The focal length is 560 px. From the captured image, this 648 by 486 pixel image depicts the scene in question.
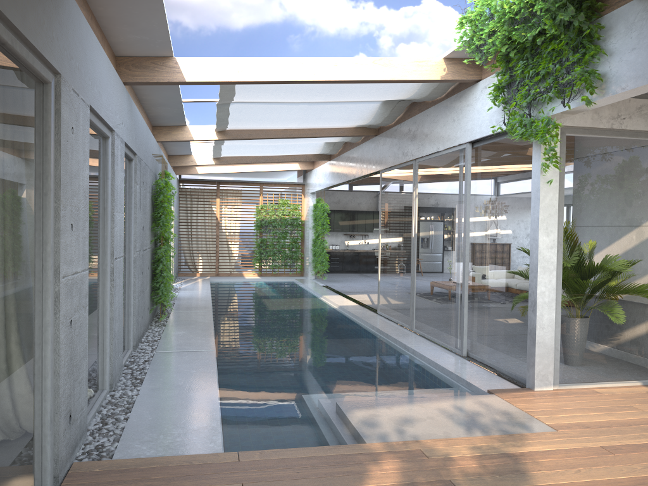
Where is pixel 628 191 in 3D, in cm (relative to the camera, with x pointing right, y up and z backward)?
(317, 54, -583)

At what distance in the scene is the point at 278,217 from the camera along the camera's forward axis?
18327 mm

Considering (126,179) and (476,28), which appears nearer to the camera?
(476,28)

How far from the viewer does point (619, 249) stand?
582 centimetres

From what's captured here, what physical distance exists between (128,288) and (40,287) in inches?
148

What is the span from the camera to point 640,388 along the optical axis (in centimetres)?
574

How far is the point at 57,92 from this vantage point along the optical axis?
10.9 ft

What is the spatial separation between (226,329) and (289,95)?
3956mm

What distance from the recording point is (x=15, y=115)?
9.08 feet

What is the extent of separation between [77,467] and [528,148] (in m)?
5.05

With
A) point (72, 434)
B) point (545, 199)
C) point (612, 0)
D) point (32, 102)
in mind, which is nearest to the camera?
point (32, 102)

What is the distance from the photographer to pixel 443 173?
785 centimetres

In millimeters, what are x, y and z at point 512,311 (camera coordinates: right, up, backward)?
(2082, -752, -6207)

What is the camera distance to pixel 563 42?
4862mm

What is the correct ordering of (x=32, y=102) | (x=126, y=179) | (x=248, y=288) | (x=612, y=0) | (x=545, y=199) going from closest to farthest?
1. (x=32, y=102)
2. (x=612, y=0)
3. (x=545, y=199)
4. (x=126, y=179)
5. (x=248, y=288)

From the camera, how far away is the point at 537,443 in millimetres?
4211

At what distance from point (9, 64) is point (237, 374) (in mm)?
4410

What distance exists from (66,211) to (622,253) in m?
5.26

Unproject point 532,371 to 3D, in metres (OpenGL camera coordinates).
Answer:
(2.10, -1.29, -5.65)

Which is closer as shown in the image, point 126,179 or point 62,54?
point 62,54

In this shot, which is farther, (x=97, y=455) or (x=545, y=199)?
(x=545, y=199)

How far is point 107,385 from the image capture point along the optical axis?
5.29 m

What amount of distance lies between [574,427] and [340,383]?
94.7 inches
